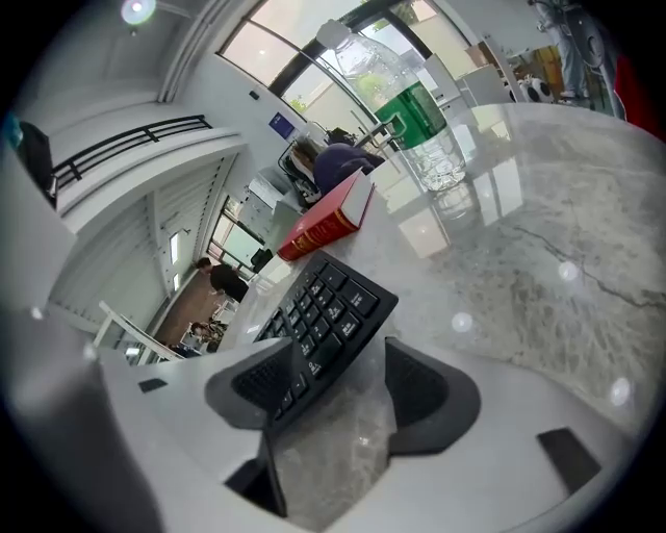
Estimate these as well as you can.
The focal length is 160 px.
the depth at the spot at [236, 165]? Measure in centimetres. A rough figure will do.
245 centimetres
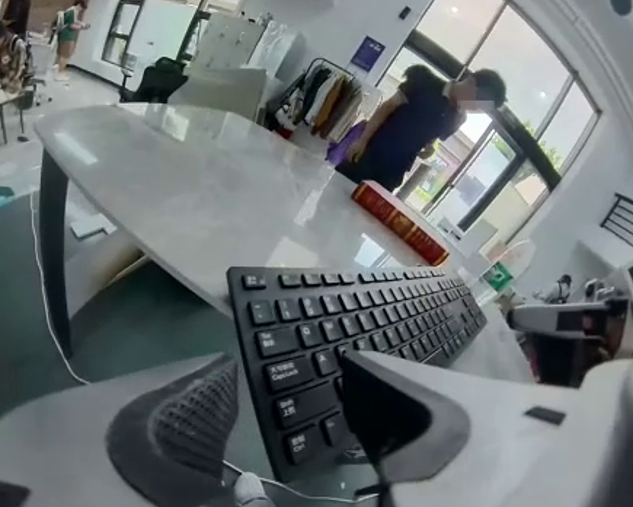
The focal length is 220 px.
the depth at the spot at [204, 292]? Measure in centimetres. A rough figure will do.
14 centimetres
